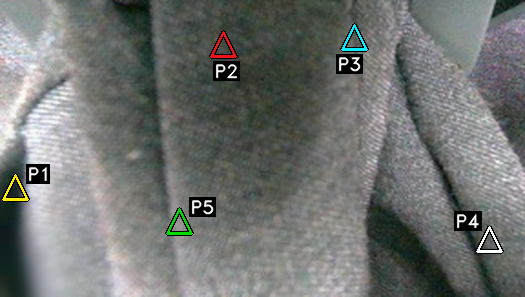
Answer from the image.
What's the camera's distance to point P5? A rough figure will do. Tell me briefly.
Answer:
53 millimetres, roughly.
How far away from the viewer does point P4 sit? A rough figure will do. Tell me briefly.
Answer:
Approximately 72 millimetres.
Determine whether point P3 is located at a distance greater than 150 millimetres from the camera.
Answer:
no
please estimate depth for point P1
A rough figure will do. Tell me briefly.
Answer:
Roughly 69 millimetres.
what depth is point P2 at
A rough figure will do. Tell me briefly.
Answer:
Looks like 53 millimetres.
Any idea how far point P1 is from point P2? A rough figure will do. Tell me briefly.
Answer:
Approximately 43 millimetres.
